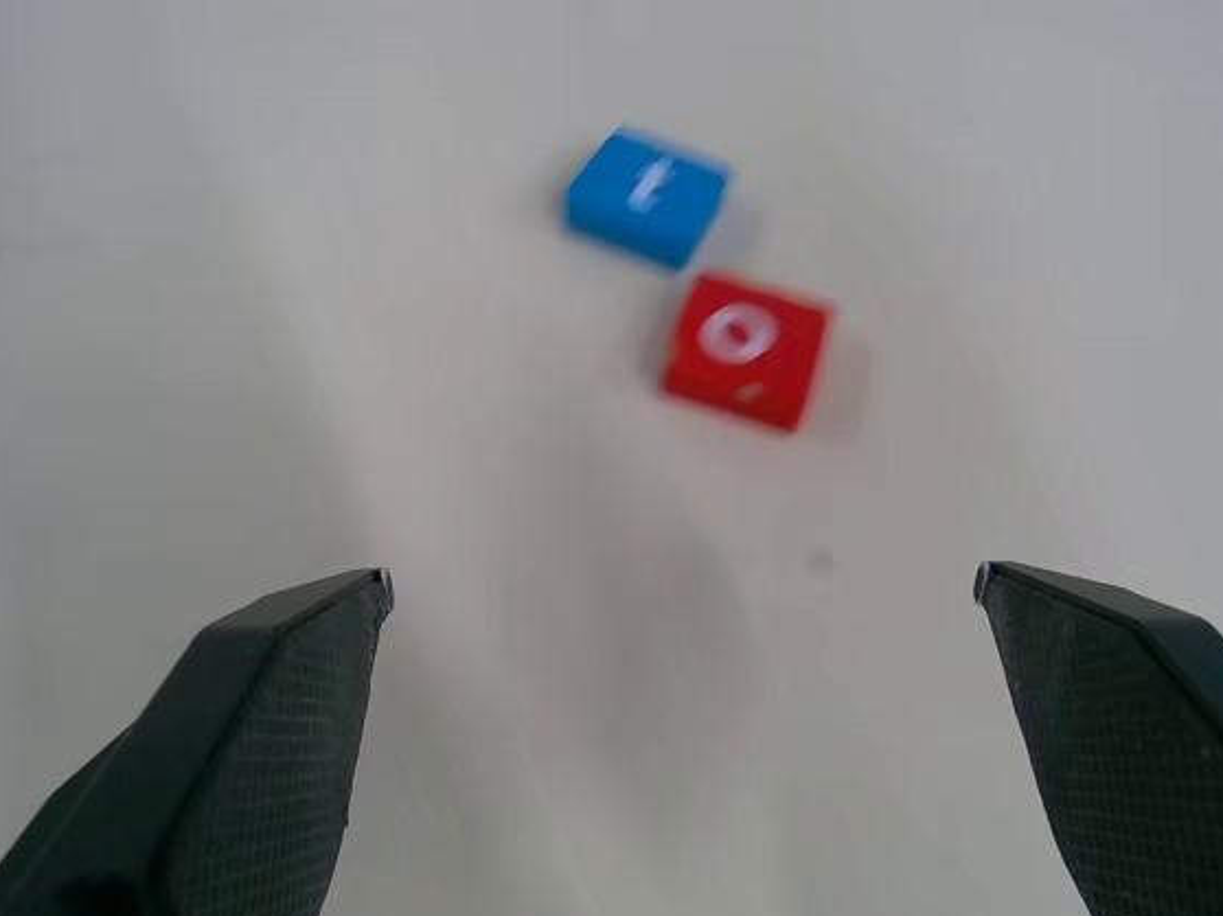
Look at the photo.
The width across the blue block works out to 3.3 centimeters.
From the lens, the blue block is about 20.1 centimeters away.
